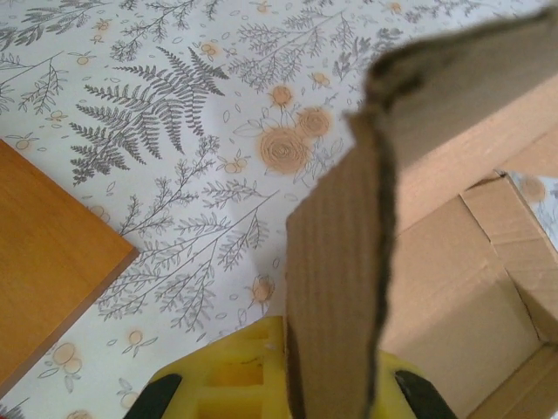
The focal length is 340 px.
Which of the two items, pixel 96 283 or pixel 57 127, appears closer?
pixel 96 283

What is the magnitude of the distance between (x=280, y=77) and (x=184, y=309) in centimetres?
22.0

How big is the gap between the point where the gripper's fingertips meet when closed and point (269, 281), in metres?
0.16

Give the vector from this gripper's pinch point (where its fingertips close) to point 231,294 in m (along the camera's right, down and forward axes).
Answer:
(-0.038, 0.026, 0.150)

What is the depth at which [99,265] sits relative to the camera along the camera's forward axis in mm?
219

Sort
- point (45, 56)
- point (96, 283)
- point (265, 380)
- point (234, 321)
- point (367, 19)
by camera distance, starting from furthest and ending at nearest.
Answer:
point (367, 19)
point (45, 56)
point (234, 321)
point (96, 283)
point (265, 380)

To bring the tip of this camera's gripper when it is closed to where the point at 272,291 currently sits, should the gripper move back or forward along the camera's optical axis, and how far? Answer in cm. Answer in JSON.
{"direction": "forward", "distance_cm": 15.6}

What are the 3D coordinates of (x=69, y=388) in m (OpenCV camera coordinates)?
(-0.132, 0.111, 0.209)

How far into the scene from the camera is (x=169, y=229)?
9.95 inches

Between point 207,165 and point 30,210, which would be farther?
point 207,165

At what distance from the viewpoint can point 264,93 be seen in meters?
0.31

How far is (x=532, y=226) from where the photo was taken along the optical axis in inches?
9.39

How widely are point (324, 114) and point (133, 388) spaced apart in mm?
260

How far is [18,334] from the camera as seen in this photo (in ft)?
0.65

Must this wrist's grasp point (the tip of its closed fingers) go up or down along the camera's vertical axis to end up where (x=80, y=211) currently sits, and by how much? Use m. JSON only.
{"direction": "up", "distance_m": 0.033}

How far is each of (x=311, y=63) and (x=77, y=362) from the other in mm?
311

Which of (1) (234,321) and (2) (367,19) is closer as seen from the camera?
(1) (234,321)

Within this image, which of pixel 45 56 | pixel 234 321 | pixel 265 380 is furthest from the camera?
pixel 45 56

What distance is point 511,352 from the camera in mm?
256

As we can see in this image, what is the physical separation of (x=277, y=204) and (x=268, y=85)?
118mm

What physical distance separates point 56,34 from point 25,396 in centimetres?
28.4

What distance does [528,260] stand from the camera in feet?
0.83

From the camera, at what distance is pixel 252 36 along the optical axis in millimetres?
329

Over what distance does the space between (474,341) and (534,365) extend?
46mm

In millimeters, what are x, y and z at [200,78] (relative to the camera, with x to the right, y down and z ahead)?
(-73, -118, 303)

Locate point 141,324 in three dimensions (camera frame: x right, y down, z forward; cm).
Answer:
(-9.5, 7.7, 22.8)

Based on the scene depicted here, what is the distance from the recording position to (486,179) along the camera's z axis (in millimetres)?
245
